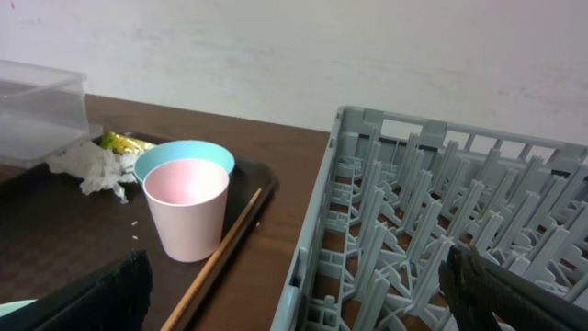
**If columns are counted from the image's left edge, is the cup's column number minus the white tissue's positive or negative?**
Positive

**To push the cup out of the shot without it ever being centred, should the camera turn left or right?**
Right

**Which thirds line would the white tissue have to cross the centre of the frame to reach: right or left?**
Right

